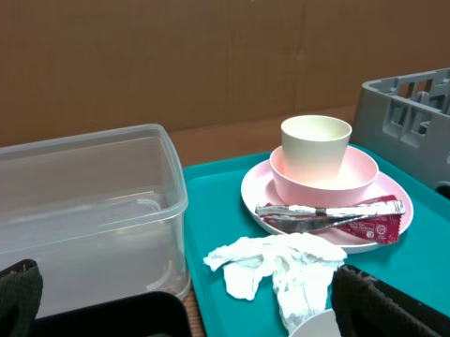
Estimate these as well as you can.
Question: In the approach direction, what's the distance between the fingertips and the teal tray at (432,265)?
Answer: About 5.6 in.

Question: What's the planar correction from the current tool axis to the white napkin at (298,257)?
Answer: Move the gripper 4.0 in right and 4.8 in down.

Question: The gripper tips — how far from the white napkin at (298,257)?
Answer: 8.4 in.

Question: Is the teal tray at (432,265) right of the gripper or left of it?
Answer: The answer is right.

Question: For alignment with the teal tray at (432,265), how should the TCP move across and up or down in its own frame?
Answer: To line the gripper up with the teal tray at (432,265) in its own frame, it should move 8.9 in right and 5.1 in down.

